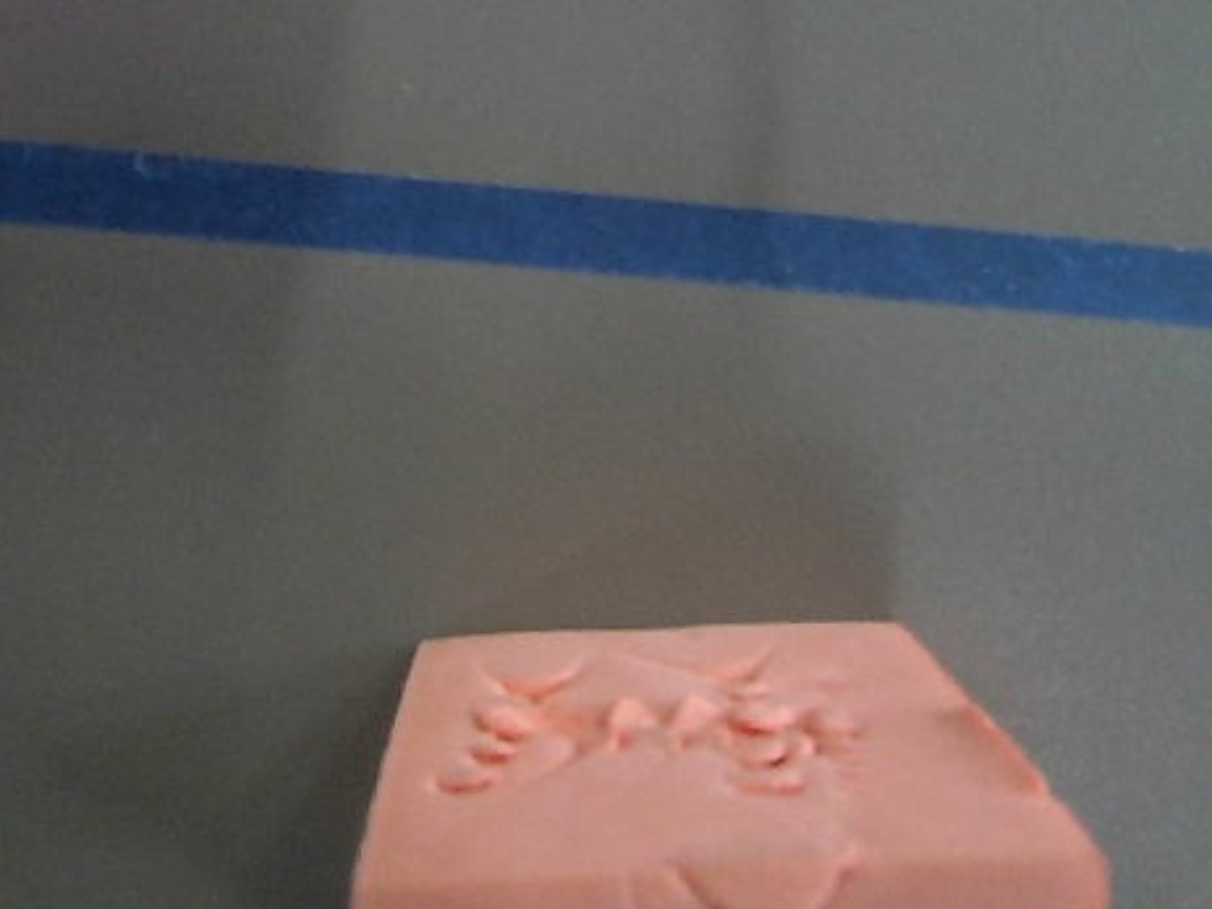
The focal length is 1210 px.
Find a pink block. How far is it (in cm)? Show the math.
Location: (734, 784)
Edges: (380, 783), (1043, 783)
Size in the image = 1043 - 380 = 663 px
True size ≈ 6.1 cm
Distance = focal length · true size / size in the image = 1210 · 6.1 / 663 = 11.1 cm
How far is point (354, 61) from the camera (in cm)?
14.8
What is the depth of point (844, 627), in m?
0.153
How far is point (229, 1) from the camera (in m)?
0.146
